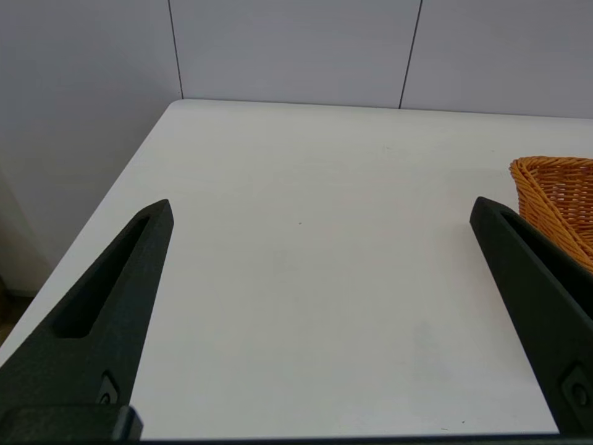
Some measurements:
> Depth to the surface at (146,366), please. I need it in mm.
~308 millimetres
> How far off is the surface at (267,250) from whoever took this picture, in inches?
~16.5 inches
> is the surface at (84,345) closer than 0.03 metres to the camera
no
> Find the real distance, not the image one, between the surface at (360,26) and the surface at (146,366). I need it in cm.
~58.4 centimetres
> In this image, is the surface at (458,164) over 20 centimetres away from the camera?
yes
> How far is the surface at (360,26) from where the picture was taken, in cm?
~64.0 centimetres
